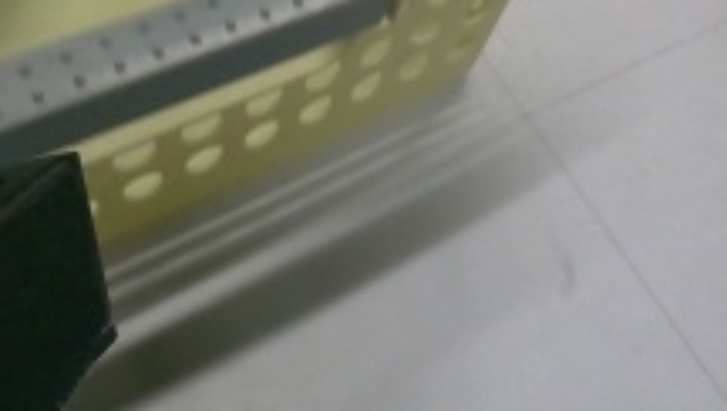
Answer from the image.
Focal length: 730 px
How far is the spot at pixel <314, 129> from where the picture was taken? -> About 187 mm.
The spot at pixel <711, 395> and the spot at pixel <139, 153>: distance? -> About 152 mm.
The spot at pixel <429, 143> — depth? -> About 203 mm.
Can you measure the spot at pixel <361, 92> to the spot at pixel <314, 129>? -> About 15 mm.
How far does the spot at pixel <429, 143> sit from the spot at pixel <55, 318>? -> About 137 mm.
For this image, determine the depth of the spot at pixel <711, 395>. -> About 182 mm.
